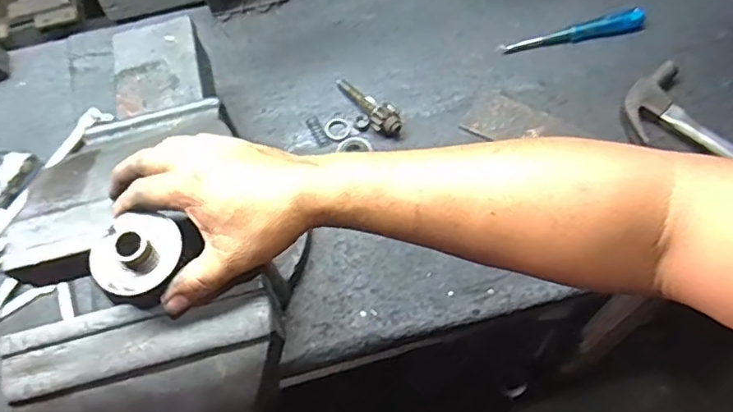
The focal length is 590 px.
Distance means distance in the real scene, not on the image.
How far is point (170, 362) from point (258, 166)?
0.15 m

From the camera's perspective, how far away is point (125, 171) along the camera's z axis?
1.451 feet

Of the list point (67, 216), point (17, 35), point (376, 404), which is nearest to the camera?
point (67, 216)

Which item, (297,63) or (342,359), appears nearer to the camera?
(342,359)

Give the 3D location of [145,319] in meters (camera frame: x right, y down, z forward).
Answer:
(-0.161, 0.083, 0.424)

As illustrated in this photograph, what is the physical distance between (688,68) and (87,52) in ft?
2.88

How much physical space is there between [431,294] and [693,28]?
1.768 ft

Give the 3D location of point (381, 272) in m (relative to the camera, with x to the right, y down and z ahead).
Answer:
(0.019, 0.081, 0.717)

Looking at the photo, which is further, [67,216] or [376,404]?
[376,404]

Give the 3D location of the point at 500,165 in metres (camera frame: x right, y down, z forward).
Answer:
(0.090, -0.027, 0.393)

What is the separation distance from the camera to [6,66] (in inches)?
34.28

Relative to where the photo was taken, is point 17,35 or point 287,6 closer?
point 287,6

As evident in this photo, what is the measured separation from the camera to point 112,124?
0.62 metres

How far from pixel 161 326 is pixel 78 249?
0.10 m

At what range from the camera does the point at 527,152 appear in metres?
0.40

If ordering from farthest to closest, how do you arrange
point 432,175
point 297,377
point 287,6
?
point 287,6
point 297,377
point 432,175

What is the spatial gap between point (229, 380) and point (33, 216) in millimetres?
219

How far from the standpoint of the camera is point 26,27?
112.3cm

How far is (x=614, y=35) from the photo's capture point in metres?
0.83

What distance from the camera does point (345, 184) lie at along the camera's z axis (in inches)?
15.98

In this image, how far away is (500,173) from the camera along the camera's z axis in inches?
15.36

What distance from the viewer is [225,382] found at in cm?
42.2

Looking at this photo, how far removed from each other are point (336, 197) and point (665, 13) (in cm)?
66.9
